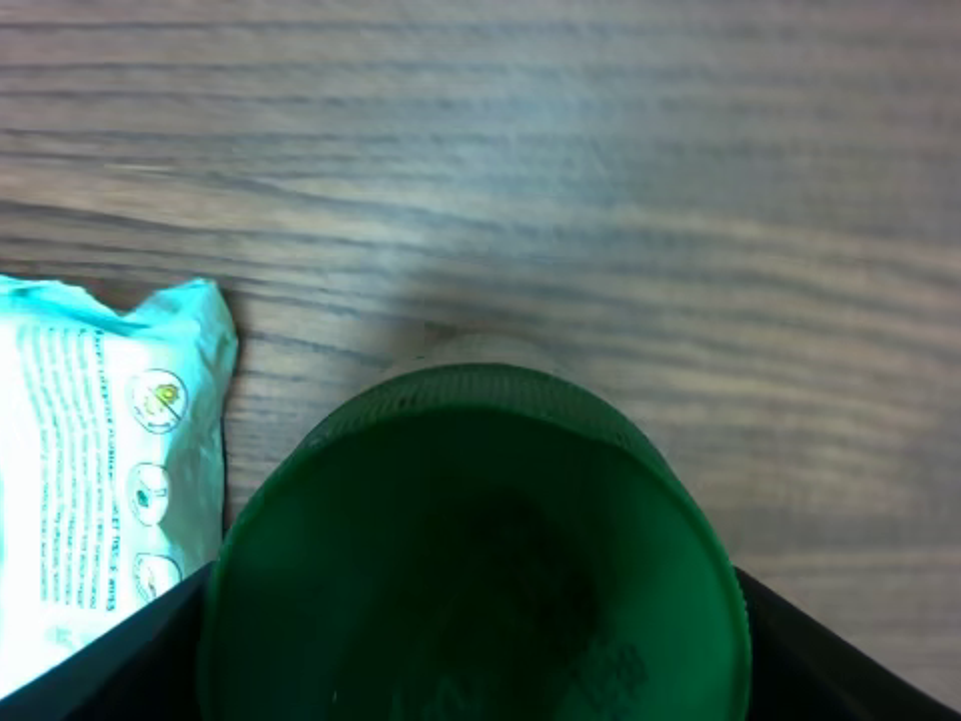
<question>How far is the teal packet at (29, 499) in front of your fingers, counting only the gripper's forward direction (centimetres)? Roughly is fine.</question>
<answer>4 cm</answer>
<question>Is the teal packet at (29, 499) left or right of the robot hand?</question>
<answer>left</answer>
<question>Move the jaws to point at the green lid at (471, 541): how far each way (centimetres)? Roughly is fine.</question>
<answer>left: 0 cm, up: 2 cm</answer>
